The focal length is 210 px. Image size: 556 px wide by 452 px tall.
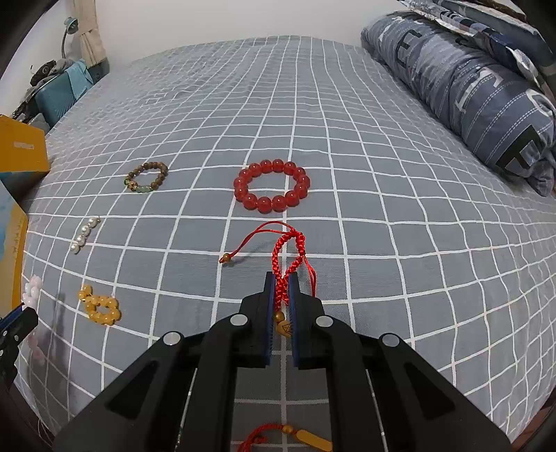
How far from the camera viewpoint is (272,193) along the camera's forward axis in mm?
208

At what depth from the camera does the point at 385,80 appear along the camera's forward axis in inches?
21.31

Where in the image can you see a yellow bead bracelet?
(100, 305)

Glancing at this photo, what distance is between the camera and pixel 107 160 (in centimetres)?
25.2

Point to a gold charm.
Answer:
(314,440)

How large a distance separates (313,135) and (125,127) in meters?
0.39

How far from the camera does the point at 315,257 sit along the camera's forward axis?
16.8cm

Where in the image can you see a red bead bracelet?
[272, 185]

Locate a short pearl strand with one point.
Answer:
(84, 235)

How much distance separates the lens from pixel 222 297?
146 mm

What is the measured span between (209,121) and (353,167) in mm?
245

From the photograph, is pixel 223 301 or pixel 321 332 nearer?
pixel 321 332

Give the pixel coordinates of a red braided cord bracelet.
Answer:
(288,254)

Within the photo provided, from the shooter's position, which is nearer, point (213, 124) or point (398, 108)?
point (213, 124)

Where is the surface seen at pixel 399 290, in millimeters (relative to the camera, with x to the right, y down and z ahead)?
(93, 52, 151)

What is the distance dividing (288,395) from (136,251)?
0.564 ft

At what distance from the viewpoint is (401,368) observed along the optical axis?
0.05 meters

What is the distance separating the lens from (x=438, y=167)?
0.25 meters

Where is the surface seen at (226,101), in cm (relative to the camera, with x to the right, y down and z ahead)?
(-11.8, -25.6, 37.2)

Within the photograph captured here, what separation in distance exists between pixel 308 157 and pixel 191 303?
0.20 meters

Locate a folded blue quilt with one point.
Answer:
(469, 87)

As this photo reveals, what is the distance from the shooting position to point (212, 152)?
0.822 ft

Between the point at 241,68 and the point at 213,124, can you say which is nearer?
the point at 213,124
